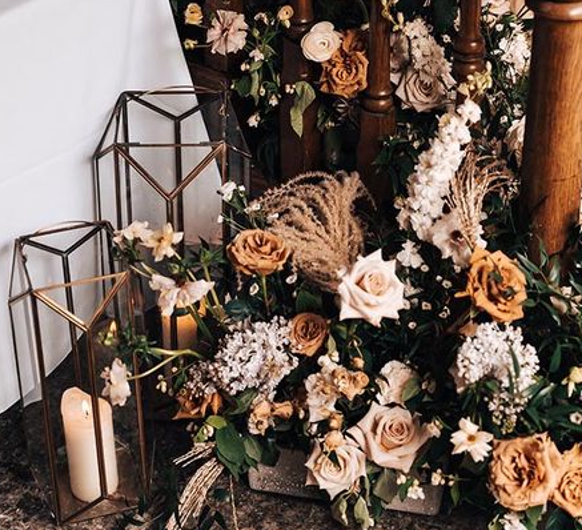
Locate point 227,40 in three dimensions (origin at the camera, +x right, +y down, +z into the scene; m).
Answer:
(-0.10, -0.35, 2.13)

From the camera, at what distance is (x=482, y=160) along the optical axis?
1.98 metres

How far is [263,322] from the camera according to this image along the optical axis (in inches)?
78.1

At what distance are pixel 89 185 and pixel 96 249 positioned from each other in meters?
0.10

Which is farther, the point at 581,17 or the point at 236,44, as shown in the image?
the point at 236,44

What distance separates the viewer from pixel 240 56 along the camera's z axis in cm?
221

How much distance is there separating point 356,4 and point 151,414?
722 millimetres

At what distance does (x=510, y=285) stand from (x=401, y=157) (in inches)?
12.9

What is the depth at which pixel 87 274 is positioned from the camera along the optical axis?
2.08 m

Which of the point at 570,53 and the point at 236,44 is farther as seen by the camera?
the point at 236,44

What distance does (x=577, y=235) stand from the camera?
1924mm

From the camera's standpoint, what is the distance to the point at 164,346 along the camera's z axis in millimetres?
2110

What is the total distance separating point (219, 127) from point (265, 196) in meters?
0.14

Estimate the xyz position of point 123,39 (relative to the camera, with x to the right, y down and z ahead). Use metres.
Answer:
(-0.25, -0.33, 1.99)

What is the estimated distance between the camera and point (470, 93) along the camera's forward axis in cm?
193

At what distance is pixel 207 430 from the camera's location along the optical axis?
6.50 ft

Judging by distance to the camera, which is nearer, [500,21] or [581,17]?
[581,17]

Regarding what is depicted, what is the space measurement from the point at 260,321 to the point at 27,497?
0.46 m

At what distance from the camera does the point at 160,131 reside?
2077 mm

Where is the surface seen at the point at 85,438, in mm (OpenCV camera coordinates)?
(-295, 250, 1973)

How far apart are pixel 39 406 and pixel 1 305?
0.19 meters
